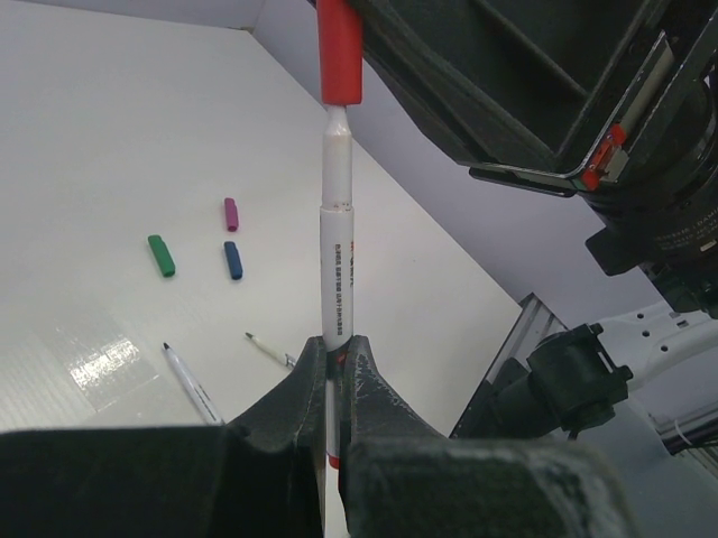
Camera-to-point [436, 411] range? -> 462 mm.
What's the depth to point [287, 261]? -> 484 mm.
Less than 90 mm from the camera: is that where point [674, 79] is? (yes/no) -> No.
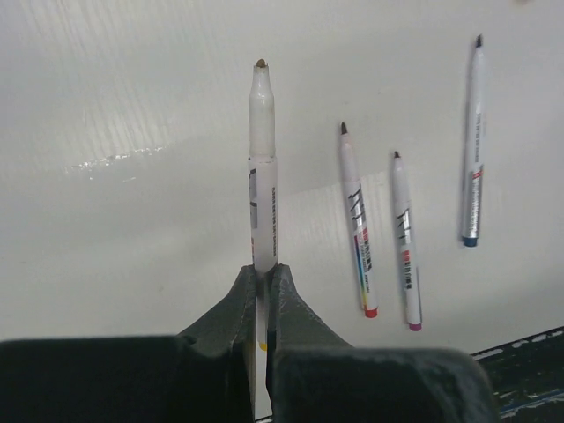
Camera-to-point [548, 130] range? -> 229 mm.
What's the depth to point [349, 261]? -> 234 mm.
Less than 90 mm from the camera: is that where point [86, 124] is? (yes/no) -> No.
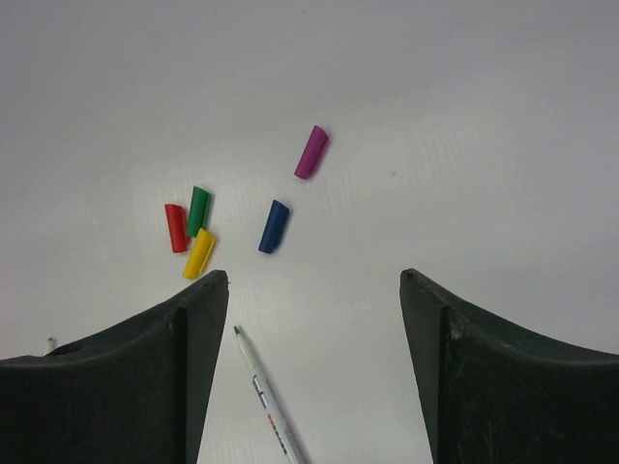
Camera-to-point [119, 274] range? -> 330 mm.
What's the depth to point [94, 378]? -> 60 mm.
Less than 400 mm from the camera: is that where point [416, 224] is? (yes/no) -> Yes.
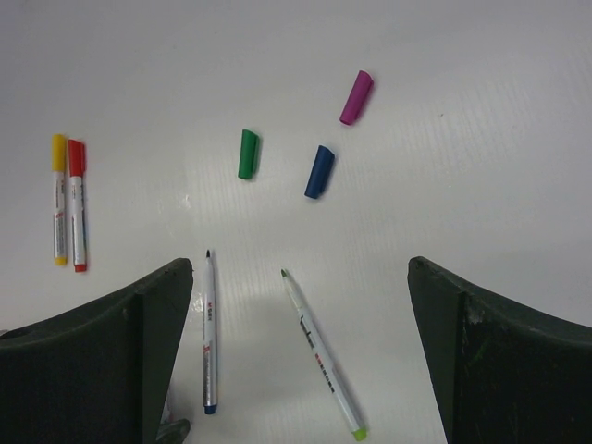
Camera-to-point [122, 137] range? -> 369 mm.
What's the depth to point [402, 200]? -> 270 mm.
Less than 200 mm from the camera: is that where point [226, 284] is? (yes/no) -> No.
